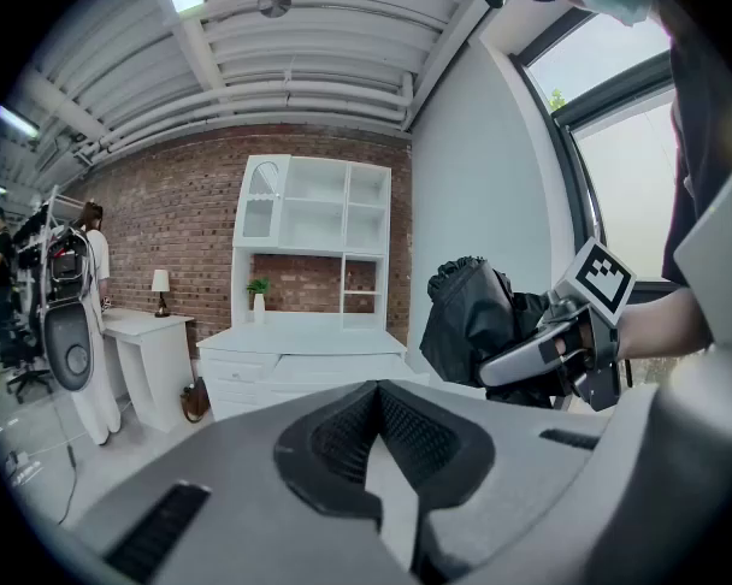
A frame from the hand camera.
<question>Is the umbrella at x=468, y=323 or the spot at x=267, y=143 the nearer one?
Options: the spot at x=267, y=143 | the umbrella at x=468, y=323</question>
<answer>the umbrella at x=468, y=323</answer>
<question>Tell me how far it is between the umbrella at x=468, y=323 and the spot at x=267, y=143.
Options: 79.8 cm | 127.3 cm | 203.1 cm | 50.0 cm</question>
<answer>203.1 cm</answer>
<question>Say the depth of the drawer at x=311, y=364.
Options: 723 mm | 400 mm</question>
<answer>723 mm</answer>
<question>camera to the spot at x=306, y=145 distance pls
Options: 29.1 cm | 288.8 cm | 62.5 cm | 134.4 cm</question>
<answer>134.4 cm</answer>
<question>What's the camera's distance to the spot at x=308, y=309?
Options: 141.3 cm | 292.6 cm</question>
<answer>141.3 cm</answer>
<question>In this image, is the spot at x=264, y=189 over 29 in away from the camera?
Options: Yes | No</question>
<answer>Yes</answer>
